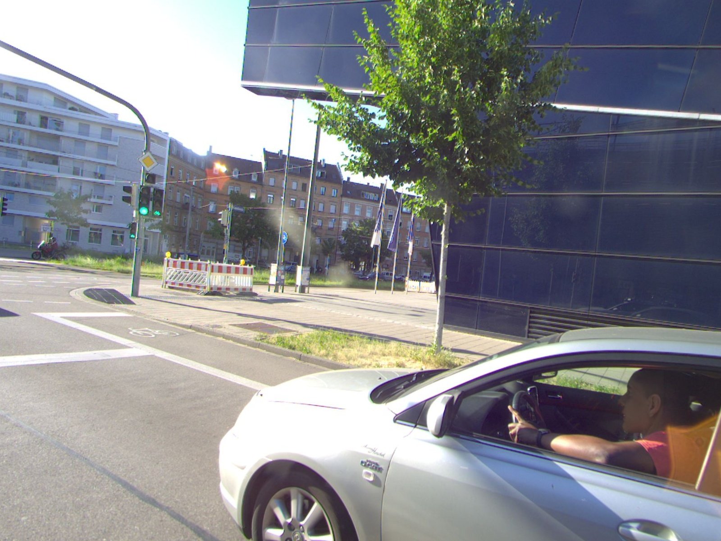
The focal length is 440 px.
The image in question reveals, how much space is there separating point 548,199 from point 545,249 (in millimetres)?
1212

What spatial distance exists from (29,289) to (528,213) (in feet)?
44.3

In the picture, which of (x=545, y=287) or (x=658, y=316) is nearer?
(x=658, y=316)

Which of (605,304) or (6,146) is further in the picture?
(6,146)

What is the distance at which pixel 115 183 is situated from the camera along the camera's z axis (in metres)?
68.0

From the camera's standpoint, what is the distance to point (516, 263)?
436 inches

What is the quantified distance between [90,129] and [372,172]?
245 ft

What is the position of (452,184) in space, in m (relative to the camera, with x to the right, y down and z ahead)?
(1.62, -1.44, 7.68)

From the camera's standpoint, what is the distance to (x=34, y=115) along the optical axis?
65.9m

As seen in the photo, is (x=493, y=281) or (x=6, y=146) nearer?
(x=493, y=281)

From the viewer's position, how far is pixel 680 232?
29.8 ft

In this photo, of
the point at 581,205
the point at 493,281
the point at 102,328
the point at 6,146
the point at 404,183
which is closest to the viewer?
the point at 404,183

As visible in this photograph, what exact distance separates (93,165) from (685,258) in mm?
74947

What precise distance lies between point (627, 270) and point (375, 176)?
20.9ft

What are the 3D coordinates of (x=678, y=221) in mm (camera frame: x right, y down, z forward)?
(6815, -1026, 9105)

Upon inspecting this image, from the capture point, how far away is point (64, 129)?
216 feet

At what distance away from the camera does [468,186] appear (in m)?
7.44

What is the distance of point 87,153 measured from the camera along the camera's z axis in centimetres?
6683

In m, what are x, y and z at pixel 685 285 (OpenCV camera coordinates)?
(6.90, 0.31, 8.97)

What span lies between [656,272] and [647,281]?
0.83 feet

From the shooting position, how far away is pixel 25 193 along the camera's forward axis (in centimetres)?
6476

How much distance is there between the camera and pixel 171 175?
75741mm

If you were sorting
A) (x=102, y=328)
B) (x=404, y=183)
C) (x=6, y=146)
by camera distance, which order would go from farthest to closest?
(x=6, y=146)
(x=102, y=328)
(x=404, y=183)
